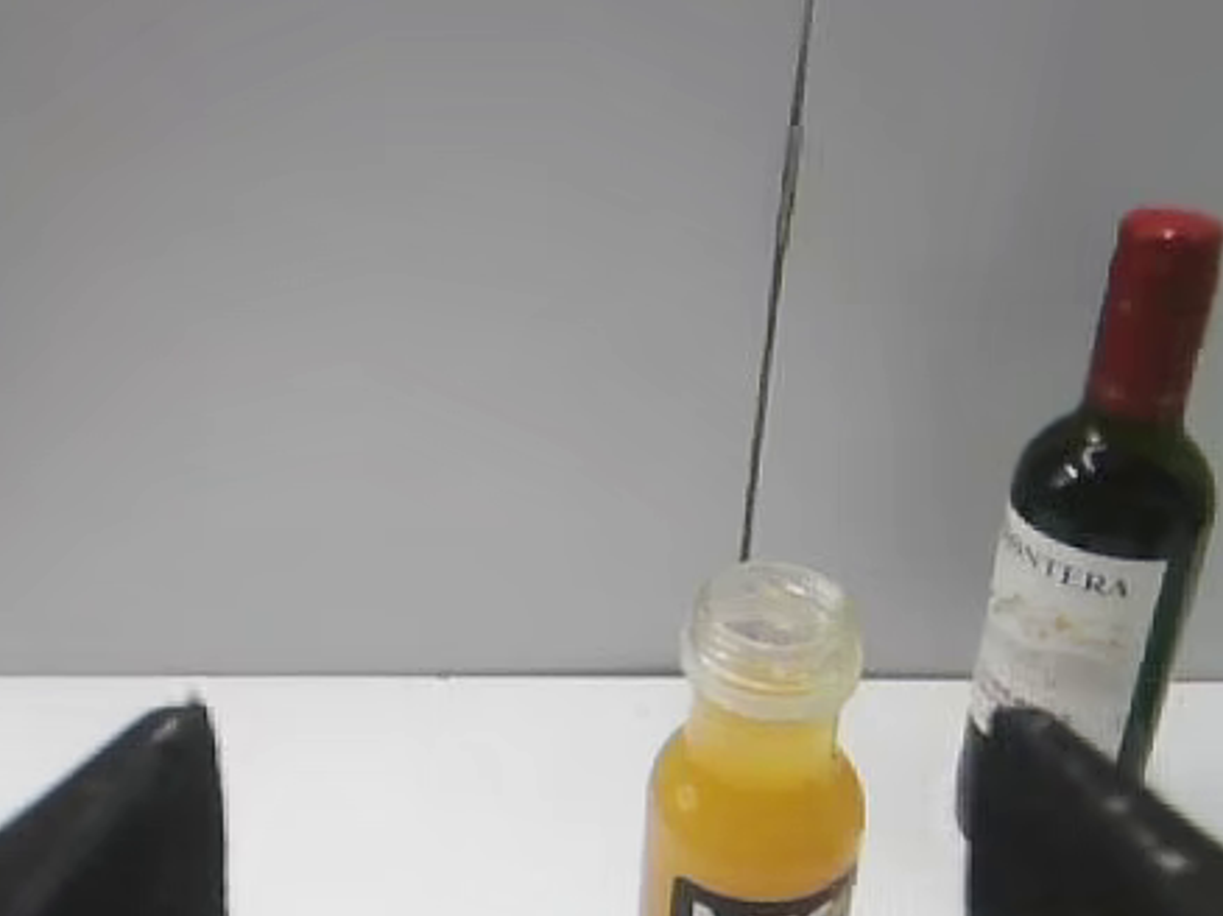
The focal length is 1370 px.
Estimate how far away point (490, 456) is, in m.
0.532
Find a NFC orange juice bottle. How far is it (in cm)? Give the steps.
Pixel: (752, 825)
Edge pixels: (647, 854), (853, 868)
Size in pixels = √((853 − 647)² + (868 − 854)²) = 206 px
Actual size ≈ 4.6 cm
Distance from the camera = focal length × actual size / size in pixels = 1370 × 4.6 / 206 = 30.6 cm
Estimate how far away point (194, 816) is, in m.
0.110
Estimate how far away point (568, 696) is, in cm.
55.7
